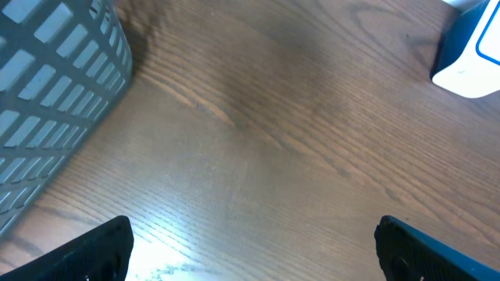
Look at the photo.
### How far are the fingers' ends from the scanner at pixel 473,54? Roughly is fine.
Approximately 42 centimetres.

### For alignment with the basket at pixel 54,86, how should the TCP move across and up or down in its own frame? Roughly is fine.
14 centimetres to the left / 3 centimetres up.

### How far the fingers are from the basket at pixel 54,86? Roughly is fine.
Approximately 18 centimetres.

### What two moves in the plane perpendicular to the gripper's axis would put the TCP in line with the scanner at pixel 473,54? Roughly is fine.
30 centimetres to the right / 3 centimetres up.

